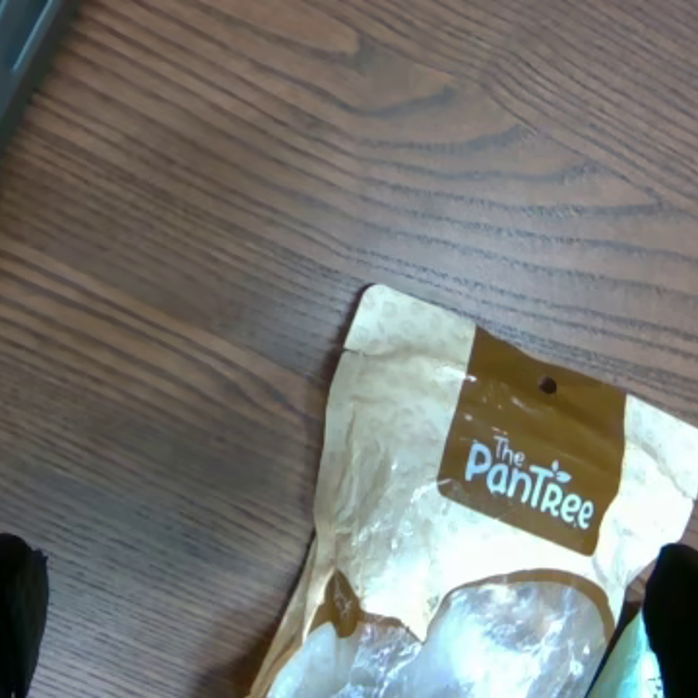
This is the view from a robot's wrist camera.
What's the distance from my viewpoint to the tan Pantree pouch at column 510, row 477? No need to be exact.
21 centimetres
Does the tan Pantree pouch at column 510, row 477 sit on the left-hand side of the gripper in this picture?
No
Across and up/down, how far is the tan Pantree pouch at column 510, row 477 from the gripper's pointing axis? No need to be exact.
Right: 6 centimetres / down: 6 centimetres
